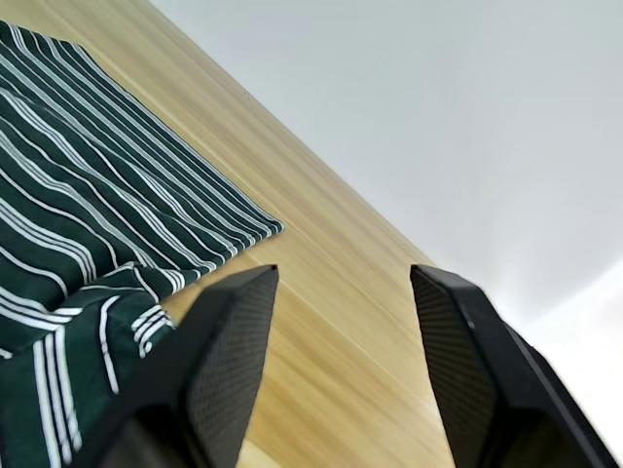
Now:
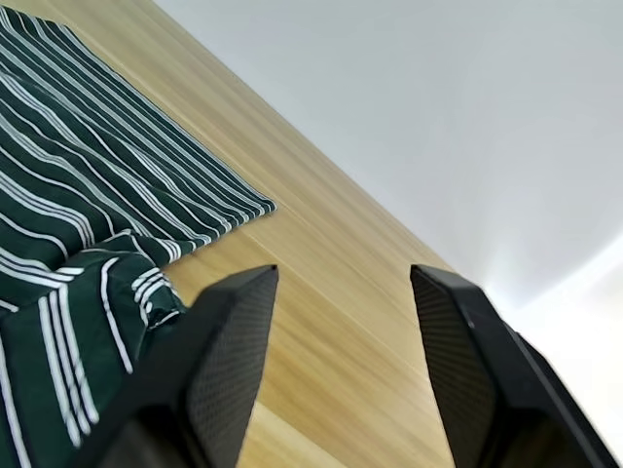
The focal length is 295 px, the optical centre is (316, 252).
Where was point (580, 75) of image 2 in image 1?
[590, 93]
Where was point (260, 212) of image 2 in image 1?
[267, 233]
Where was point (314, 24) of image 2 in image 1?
[322, 41]
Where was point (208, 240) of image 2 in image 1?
[213, 267]
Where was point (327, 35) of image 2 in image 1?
[334, 52]
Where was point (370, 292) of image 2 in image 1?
[376, 315]
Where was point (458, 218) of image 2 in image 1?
[465, 235]
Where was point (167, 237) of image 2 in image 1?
[172, 266]
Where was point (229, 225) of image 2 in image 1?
[235, 250]
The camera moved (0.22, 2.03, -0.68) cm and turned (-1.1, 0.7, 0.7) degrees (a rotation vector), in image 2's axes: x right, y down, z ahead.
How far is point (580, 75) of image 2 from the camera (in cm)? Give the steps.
Same point in image 1: (590, 93)
Lens distortion: small
Corrected for the turn = (590, 93) rotated by (1.1, -0.7, -0.7) degrees = (584, 84)
Shift in y = 84 - 75 = 9 px, too small to triangulate
Estimated depth: about 52.8 cm
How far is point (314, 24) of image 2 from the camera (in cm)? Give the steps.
Same point in image 1: (322, 41)
Lens distortion: small
Corrected for the turn = (322, 41) rotated by (1.1, -0.7, -0.7) degrees = (316, 32)
Shift in y = 32 - 24 = 8 px, too small to triangulate
Estimated depth: about 54.3 cm
